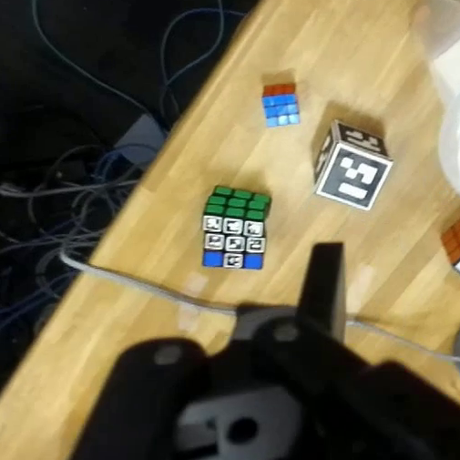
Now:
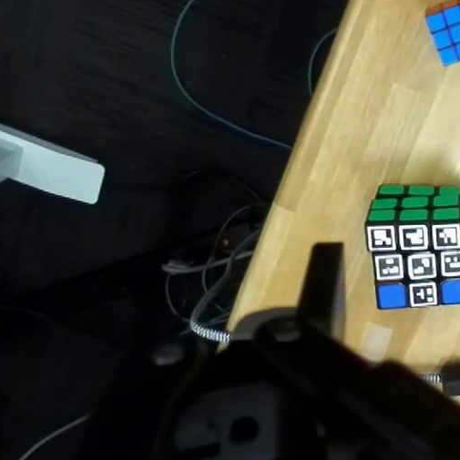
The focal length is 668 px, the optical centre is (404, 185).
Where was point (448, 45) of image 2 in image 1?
[272, 115]
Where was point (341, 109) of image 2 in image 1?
[197, 134]
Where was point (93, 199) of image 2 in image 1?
out of view
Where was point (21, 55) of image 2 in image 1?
out of view
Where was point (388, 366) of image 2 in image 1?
on the gripper
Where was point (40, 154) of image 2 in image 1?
out of view
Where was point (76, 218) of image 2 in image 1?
out of view
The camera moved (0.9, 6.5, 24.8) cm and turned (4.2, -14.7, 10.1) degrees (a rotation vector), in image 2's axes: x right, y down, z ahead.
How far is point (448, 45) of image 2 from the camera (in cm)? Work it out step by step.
In image 1: (272, 115)
Lens distortion: small
Corrected for the turn = (272, 115) rotated by (-4.2, 14.7, -10.1) degrees = (439, 174)
Disparity in y = 174 − 45 = 129 px
Pixels from centre = 174 − 185 = -11 px
Depth = (focal length × move down − pixels from centre × move ahead) ÷ disparity = (668 × 6.5 − (-11) × 24.8) ÷ 129 = (4342 − (-272.8)) ÷ 129 = 4614.8 ÷ 129 = 35.8 cm
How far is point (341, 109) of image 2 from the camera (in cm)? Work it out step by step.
In image 1: (197, 134)
Lens distortion: small
Corrected for the turn = (197, 134) rotated by (-4.2, 14.7, -10.1) degrees = (373, 205)
Disparity in y = 205 − 109 = 96 px
Pixels from centre = 205 − 185 = 20 px
Depth = (focal length × move down − pixels from centre × move ahead) ÷ disparity = (668 × 6.5 − 20 × 24.8) ÷ 96 = (4342 − 496) ÷ 96 = 3846 ÷ 96 = 40.1 cm
